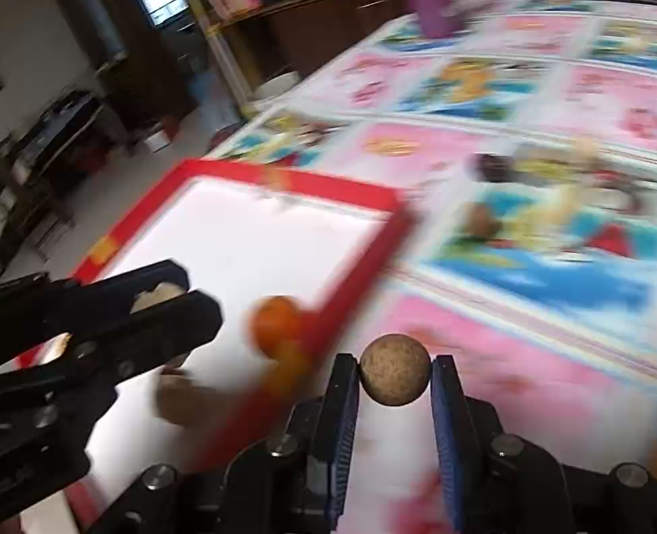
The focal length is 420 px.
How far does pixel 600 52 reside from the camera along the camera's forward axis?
320mm

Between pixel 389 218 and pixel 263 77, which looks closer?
pixel 389 218

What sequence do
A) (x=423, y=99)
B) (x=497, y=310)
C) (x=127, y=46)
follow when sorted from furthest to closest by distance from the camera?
1. (x=127, y=46)
2. (x=423, y=99)
3. (x=497, y=310)

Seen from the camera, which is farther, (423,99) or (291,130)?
(291,130)

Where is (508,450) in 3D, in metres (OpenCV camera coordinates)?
(0.036, 0.039, 0.074)

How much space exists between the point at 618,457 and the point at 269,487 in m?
0.139

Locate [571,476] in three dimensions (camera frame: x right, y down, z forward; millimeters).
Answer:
(47, 43, 66)

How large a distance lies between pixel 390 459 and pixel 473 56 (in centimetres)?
41.7

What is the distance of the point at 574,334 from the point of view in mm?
166

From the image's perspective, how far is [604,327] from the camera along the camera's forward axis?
0.528 ft

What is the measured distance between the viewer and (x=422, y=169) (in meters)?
0.294

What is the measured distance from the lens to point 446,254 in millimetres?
232

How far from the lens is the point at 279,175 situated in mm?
308

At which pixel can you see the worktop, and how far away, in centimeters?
[635, 343], 14.8 centimeters

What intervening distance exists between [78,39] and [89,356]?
5.211 meters

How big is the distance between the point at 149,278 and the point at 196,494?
0.324 feet

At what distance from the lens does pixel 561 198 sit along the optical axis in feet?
0.727

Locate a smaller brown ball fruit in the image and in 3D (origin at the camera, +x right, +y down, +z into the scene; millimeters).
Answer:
(396,368), at (19, 29, 113)

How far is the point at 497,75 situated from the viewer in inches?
13.87
